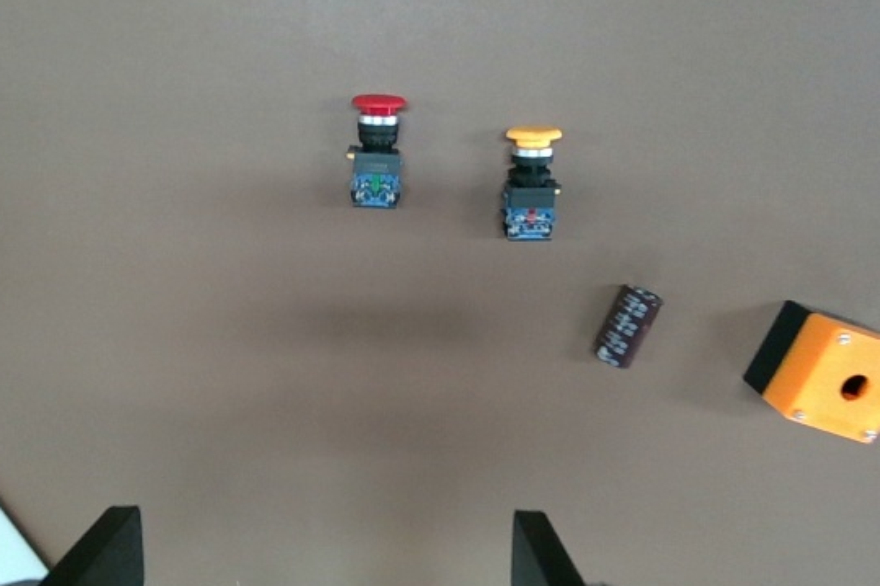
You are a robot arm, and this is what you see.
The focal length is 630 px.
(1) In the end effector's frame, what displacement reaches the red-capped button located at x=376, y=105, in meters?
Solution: 0.015 m right, 0.159 m up, 0.293 m forward.
